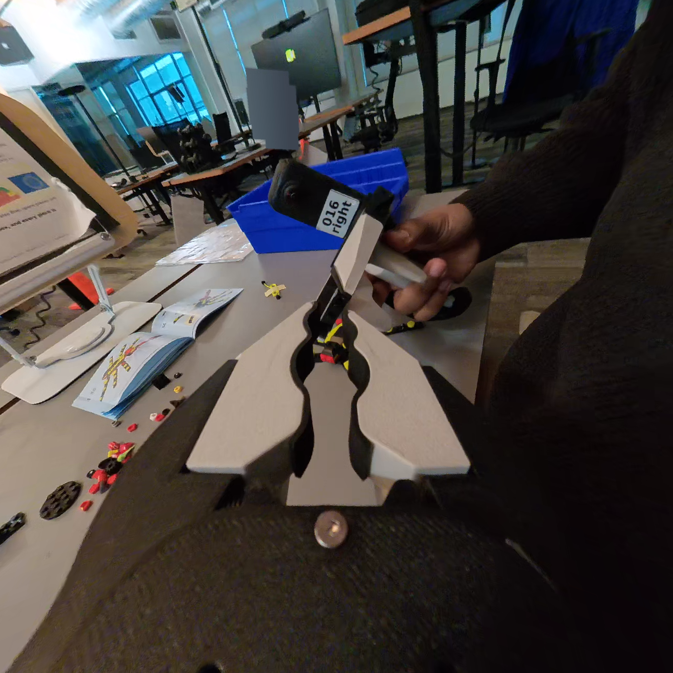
(1) Depth estimate for point 363,449, please.
Solution: 7.2 cm
(2) Depth estimate for point 308,337, please.
Solution: 10.7 cm
(3) Depth estimate for point 43,616, please.
Solution: 19.4 cm
(4) Depth estimate for point 289,42, please.
Solution: 472.6 cm
(5) Depth estimate for point 301,333, please.
Solution: 11.0 cm
(6) Depth estimate for point 9,643, please.
Solution: 18.7 cm
